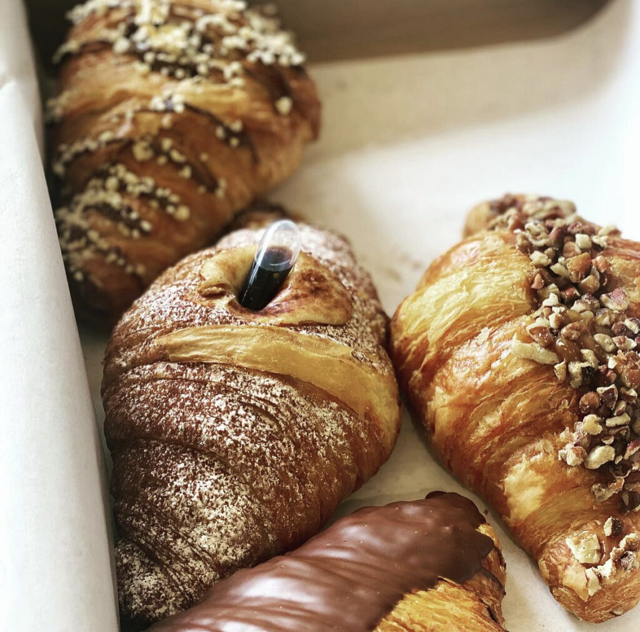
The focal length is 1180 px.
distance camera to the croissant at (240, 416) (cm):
33
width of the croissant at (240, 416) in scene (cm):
8
